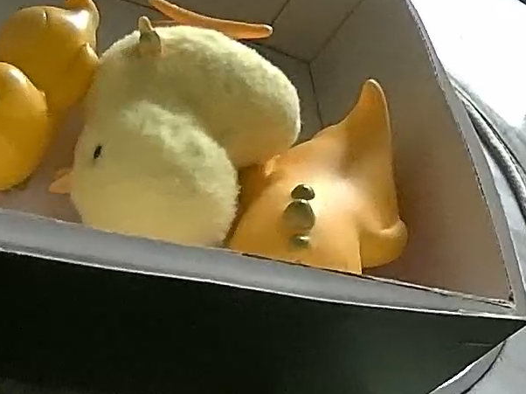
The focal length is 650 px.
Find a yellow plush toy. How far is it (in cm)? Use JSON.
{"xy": [183, 105], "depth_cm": 17.7}
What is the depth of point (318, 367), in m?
0.171
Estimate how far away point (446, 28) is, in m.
0.438
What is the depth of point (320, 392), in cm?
18.7
